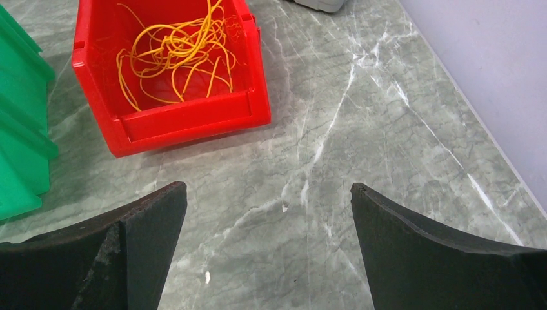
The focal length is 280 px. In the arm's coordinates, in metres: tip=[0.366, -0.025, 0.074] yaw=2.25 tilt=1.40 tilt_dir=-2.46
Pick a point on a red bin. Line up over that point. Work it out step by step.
Red bin: at (158, 127)
Going straight down, the gripper lands at: (270, 225)
Gap right in the image ≈ -0.082 m
Gap up in the image ≈ 0.060 m
Image right, in the arm's axes = (cos(yaw), sin(yaw)) = (cos(2.25), sin(2.25)) = (-0.628, 0.778)
Image up, in the arm's axes = (-sin(yaw), cos(yaw)) = (-0.778, -0.628)
Move = gap right × image right + gap up × image up = -0.082 × (-0.628, 0.778) + 0.060 × (-0.778, -0.628) = (0.005, -0.101) m
Target = tip + move = (0.366, -0.025) + (0.005, -0.101) = (0.371, -0.126) m
Distance to move = √(0.005² + (-0.101)²) = 0.101 m
Already lined up (within 0.02 m)? 0.101 ≥ 0.02, so no
